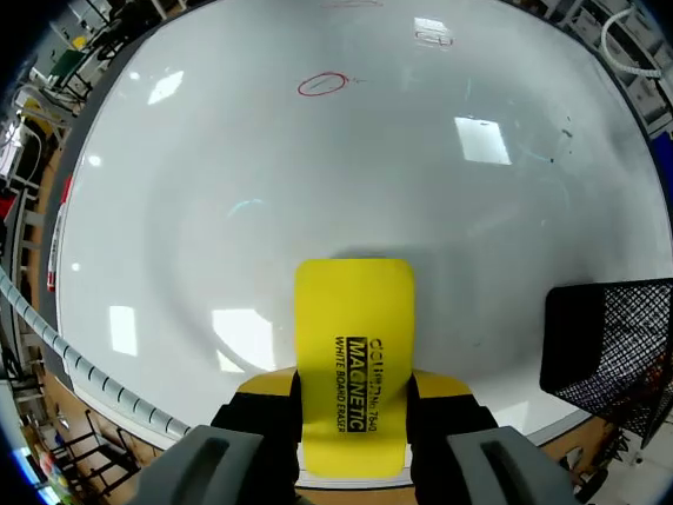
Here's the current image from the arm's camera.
The eraser at pixel (354, 353) sits 9.6 centimeters from the camera.
The point at (438, 213) sits 12.7 centimeters from the camera.
The point at (451, 259) sits 12.3 centimeters from the camera.
The point at (340, 191) sits 13.3 centimeters from the camera.
